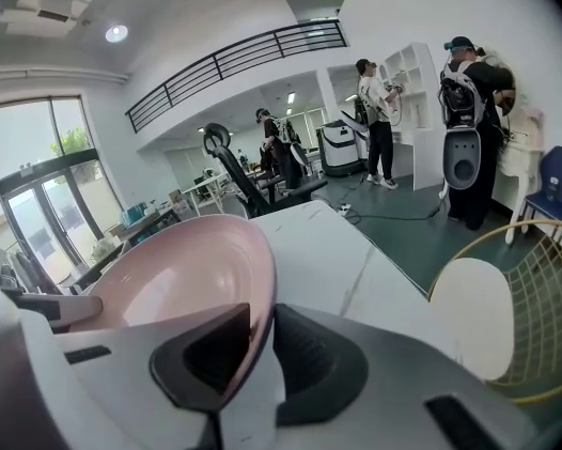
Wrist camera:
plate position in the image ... x=183, y=273
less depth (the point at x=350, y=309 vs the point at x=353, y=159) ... point at x=350, y=309
